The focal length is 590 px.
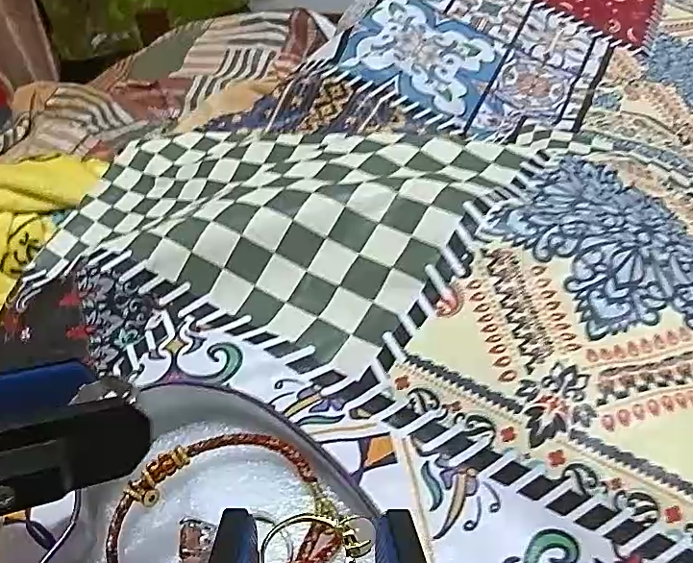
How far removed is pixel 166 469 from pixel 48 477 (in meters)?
0.057

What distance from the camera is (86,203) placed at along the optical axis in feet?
1.092

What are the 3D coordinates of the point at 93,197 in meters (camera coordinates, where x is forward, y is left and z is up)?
(0.336, 0.151, 0.055)

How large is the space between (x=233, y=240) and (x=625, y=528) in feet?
0.566

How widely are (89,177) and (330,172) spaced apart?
0.889ft

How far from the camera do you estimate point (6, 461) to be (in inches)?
3.68

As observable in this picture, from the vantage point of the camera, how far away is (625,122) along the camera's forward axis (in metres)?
0.428

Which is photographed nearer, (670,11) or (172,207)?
(172,207)

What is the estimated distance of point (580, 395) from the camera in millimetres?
170

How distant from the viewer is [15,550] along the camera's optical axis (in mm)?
158

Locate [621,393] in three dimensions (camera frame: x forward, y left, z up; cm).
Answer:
(16.6, -8.5, -3.1)

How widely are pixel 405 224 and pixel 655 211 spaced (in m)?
0.120

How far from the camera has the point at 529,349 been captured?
0.607 ft

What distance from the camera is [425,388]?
190mm

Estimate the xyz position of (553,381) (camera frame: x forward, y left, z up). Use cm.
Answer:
(17.6, -6.5, -3.0)

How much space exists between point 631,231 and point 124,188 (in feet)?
0.905

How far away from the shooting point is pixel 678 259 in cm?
19.8

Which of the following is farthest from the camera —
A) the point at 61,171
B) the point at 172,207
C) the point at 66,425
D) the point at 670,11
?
the point at 670,11

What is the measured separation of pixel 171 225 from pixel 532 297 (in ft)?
0.471

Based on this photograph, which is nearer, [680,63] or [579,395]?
[579,395]

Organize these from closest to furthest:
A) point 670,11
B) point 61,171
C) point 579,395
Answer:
point 579,395, point 61,171, point 670,11

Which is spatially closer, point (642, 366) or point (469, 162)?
point (642, 366)

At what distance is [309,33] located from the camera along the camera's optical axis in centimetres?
89.1
